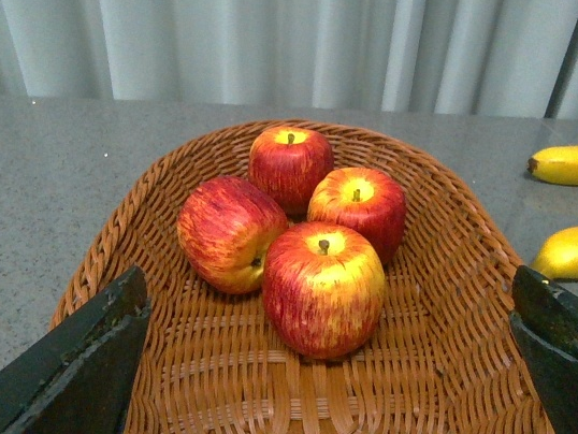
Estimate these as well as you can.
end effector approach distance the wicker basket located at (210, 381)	7 cm.
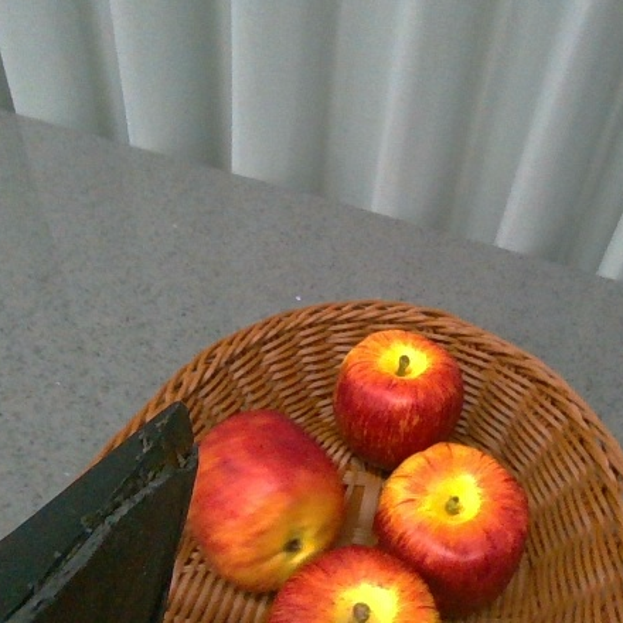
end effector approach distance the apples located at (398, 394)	14 cm.
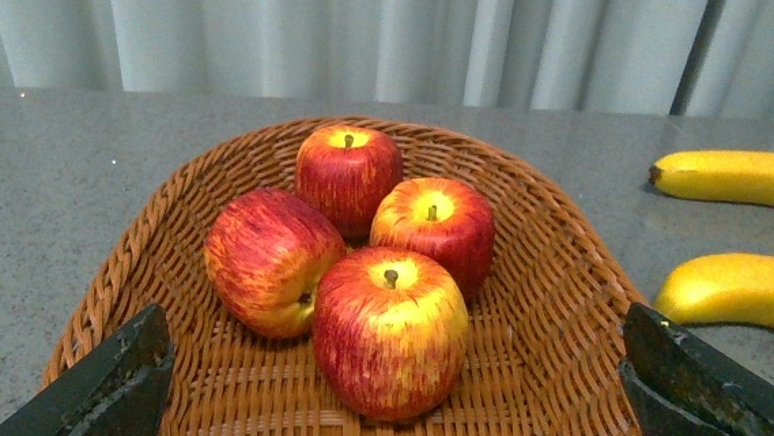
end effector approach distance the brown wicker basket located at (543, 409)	9 cm.
